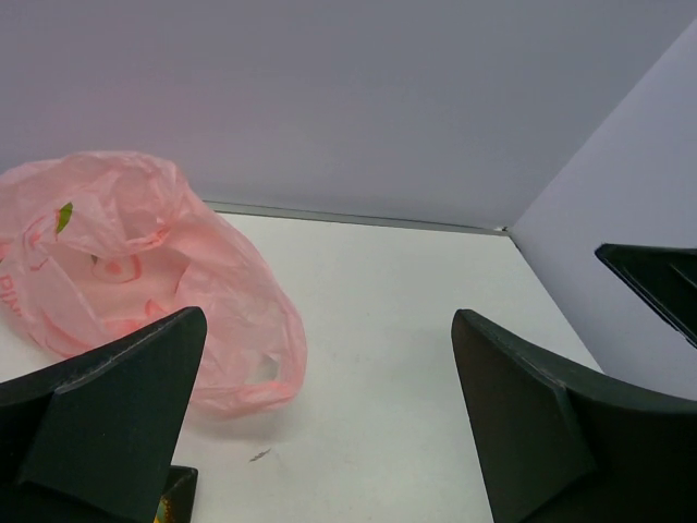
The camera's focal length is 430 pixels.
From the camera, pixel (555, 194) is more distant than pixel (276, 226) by twenty-one centimetres.
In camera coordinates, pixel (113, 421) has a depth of ten centimetres.
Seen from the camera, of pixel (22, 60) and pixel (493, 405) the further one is pixel (22, 60).
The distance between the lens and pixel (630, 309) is eighty-four centimetres.
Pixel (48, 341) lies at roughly forty-six centimetres from the camera.
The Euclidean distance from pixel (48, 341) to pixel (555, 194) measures one hundred one centimetres.
